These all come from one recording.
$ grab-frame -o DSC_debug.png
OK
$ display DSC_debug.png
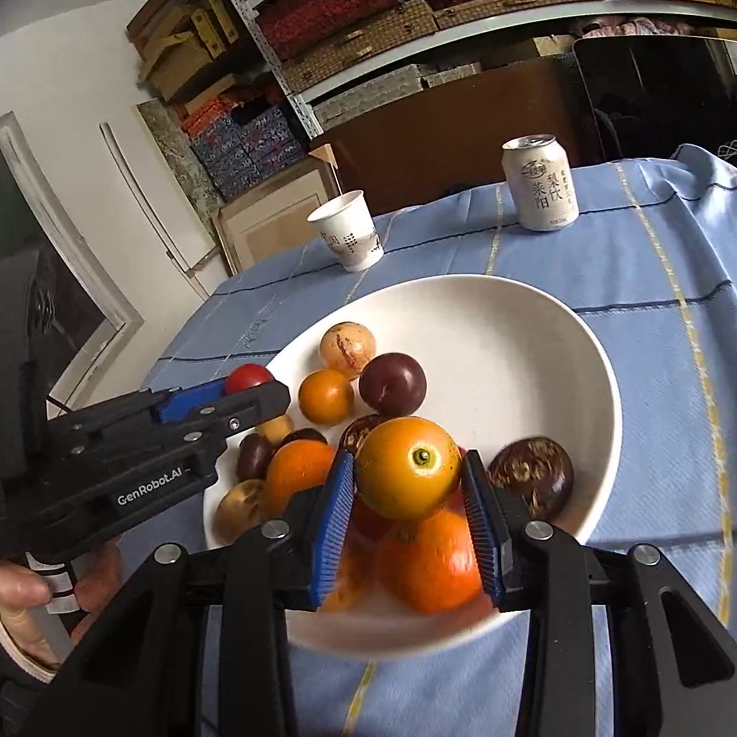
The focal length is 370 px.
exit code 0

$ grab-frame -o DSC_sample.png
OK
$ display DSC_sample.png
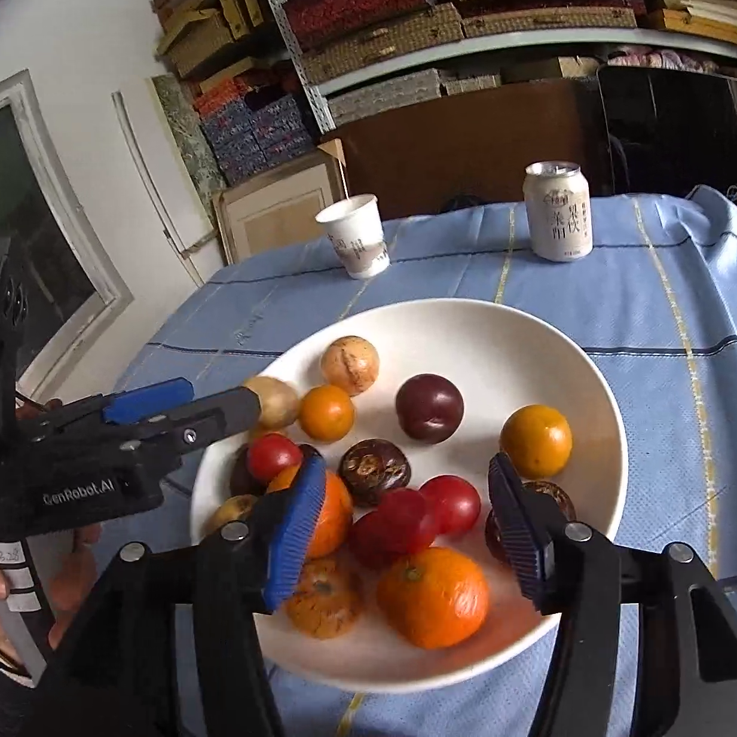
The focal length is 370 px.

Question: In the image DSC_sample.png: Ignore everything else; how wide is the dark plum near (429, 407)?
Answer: Looks like 3.8 centimeters.

